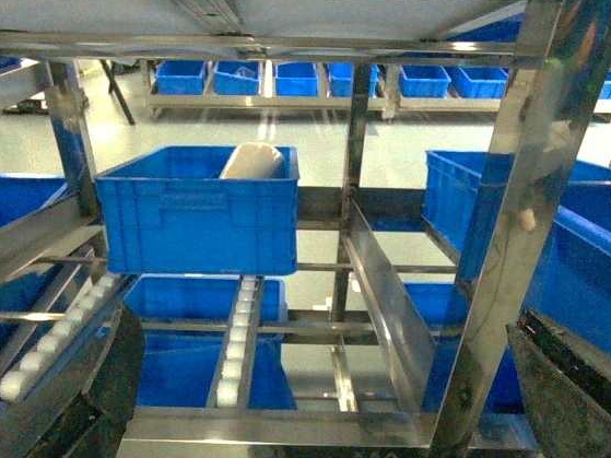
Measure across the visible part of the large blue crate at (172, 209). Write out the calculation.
True span ≈ 30.8 cm
Opposite edges: (102, 208), (296, 211)
Span in the image = √((296 - 102)² + (211 - 208)²) = 194 px
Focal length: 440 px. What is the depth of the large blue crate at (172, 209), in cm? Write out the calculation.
Distance = focal length · true span / span in the image = 440 · 30.8 / 194 = 69.9 cm
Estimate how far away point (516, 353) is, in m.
0.10
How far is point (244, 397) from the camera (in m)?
0.49
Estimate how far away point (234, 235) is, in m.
0.71
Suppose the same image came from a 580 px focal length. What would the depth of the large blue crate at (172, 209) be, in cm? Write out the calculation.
Distance = focal length · true span / span in the image = 580 · 30.8 / 194 = 92.1 cm
